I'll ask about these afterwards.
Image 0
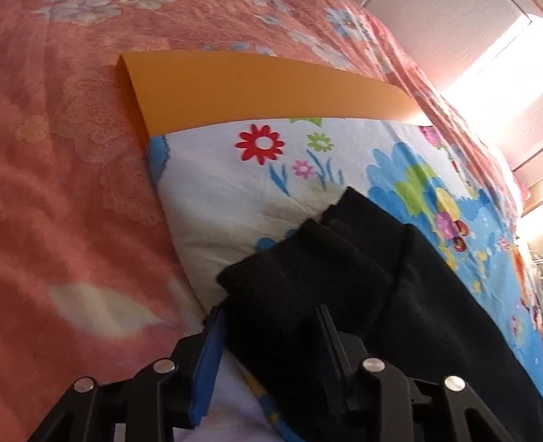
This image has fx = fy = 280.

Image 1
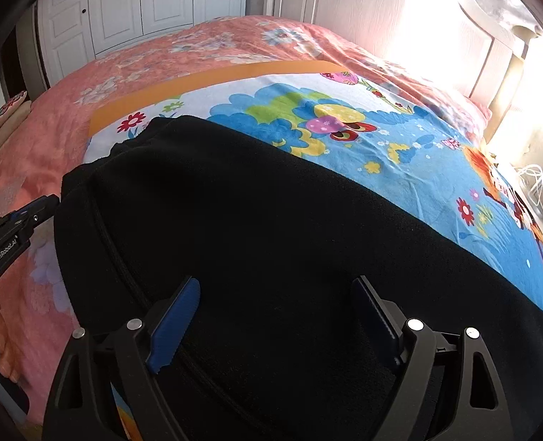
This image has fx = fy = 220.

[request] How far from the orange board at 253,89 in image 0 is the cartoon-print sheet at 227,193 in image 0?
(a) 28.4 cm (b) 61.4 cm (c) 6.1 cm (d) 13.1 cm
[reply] d
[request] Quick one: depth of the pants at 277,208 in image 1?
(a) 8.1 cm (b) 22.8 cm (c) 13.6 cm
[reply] c
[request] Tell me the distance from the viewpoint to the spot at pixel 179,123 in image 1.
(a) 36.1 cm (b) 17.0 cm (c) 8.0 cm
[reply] b
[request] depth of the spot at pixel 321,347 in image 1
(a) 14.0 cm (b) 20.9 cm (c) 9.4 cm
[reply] c
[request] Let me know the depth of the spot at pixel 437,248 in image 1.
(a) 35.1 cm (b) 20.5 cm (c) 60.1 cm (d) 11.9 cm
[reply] d
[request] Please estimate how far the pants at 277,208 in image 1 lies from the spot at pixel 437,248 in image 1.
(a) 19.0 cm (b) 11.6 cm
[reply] b
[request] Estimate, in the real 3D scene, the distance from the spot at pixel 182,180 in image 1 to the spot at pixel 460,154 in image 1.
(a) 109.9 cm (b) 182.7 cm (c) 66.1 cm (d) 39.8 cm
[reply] d
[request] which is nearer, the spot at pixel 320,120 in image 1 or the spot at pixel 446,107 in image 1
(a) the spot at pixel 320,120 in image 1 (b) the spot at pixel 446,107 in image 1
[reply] a
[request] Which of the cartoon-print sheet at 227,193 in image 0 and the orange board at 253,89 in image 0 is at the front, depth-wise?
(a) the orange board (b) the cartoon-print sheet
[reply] b
